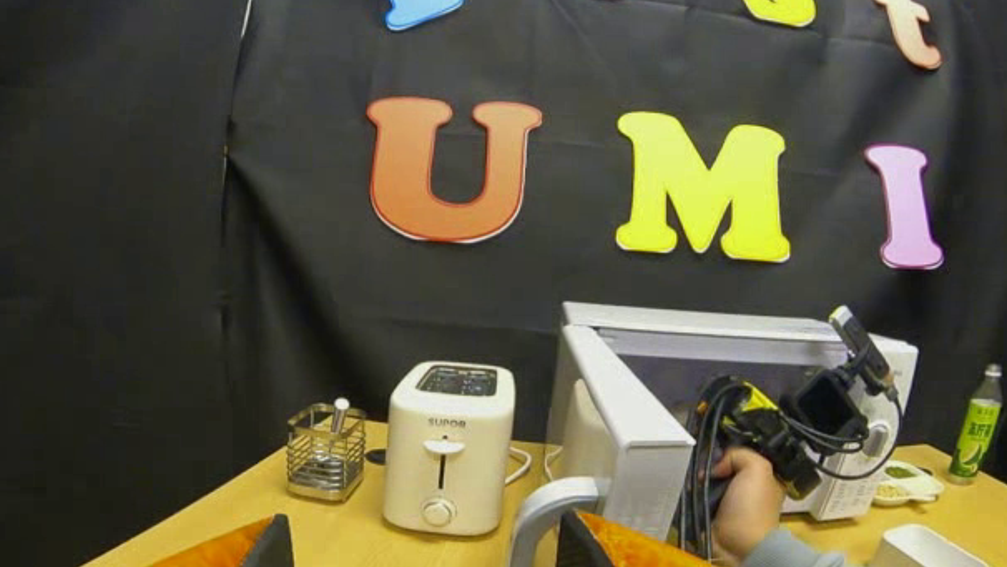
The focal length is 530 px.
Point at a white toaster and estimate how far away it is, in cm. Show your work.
Location: (449, 409)
Edge pixels: (387, 442), (508, 453)
Span in the image = √((508 − 387)² + (453 − 442)²) = 121 px
Real span ≈ 11.3 cm
Distance from the camera = focal length × real span ÷ span in the image = 530 × 11.3 ÷ 121 = 49.5 cm
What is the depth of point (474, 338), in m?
0.906
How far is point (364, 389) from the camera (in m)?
0.942
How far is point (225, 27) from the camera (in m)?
0.819
